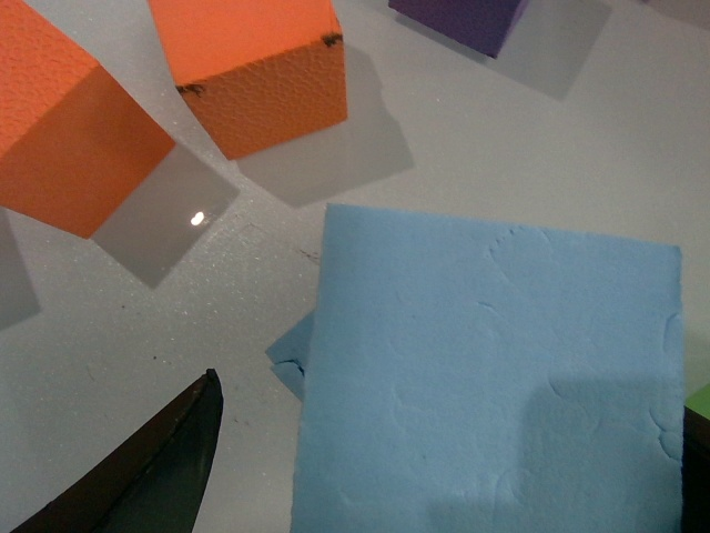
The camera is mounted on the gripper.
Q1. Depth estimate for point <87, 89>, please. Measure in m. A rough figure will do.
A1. 0.15m.

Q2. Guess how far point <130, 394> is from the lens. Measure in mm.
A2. 190mm.

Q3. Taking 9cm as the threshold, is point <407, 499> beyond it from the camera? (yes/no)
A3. No.

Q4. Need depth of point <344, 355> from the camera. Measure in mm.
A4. 69mm.

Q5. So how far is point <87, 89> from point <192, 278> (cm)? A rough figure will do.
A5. 8cm.

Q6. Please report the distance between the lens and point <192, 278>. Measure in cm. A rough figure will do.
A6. 20cm.

